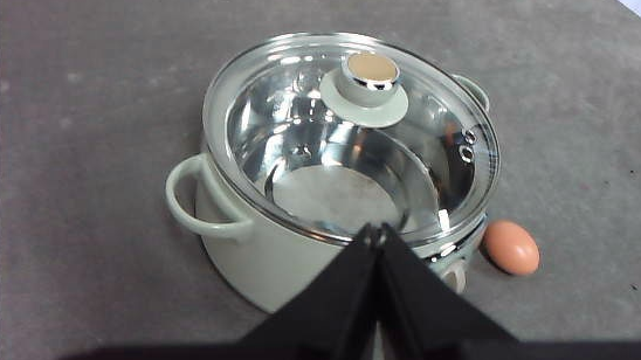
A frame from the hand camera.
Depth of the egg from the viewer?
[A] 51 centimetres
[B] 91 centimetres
[A] 51 centimetres

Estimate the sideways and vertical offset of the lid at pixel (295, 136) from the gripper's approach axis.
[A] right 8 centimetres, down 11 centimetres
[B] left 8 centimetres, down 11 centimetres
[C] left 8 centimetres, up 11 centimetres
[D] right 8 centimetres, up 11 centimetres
[B] left 8 centimetres, down 11 centimetres

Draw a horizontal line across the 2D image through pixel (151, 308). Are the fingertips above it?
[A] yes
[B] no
[A] yes

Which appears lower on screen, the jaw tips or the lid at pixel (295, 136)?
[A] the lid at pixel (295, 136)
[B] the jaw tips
[B] the jaw tips

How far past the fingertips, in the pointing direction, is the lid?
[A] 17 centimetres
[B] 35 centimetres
[B] 35 centimetres

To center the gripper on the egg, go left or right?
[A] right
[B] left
[A] right

